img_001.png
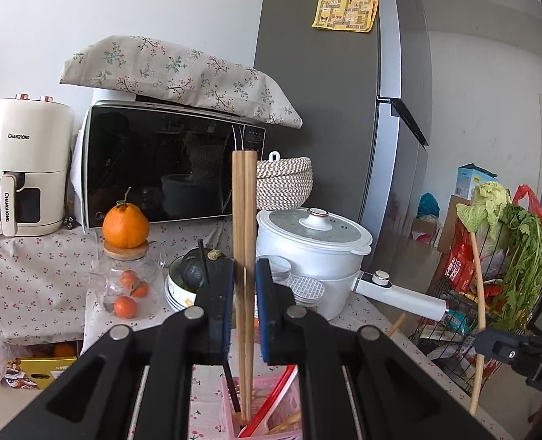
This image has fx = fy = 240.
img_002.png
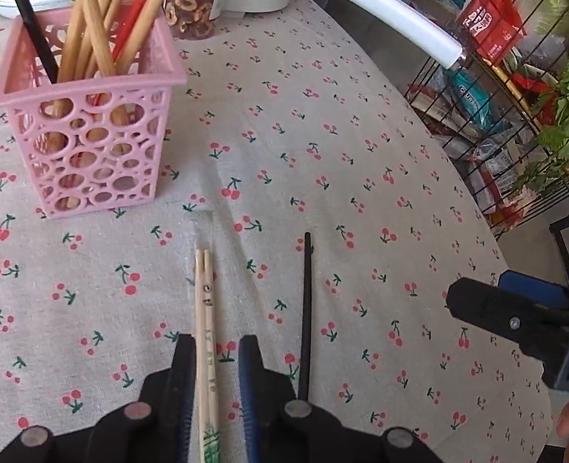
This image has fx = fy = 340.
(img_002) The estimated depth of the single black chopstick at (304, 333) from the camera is 19.1 centimeters.
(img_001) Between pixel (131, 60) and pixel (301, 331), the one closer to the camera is pixel (301, 331).
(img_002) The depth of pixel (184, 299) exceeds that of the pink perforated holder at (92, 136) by 4.7 centimeters.
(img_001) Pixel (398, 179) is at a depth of 65.0 centimeters.
